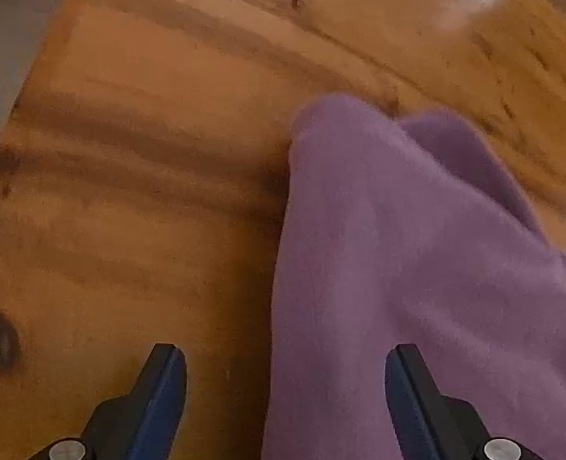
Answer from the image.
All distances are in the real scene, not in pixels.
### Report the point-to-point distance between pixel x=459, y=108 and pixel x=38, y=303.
25.2 centimetres.

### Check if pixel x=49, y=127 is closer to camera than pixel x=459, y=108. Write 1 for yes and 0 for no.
1

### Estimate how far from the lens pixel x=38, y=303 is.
12.4 centimetres.

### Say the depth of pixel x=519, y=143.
31.4 centimetres.

